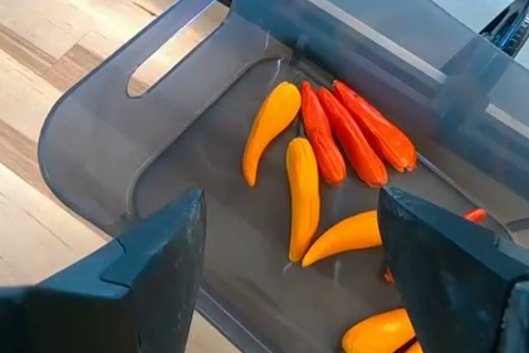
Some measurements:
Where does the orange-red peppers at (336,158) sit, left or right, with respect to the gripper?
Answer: Relative to the end effector, the orange-red peppers at (336,158) falls on the right.
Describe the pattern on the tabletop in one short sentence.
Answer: The tabletop has a wood grain pattern of light and darker brown strips.
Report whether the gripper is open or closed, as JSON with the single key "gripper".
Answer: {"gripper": "open"}
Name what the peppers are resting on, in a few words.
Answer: A grey, see-through plastic bin
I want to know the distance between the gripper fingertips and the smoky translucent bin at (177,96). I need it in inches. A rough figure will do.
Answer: Distance from the fingertips to the smoky translucent bin at (177,96): 5 in.
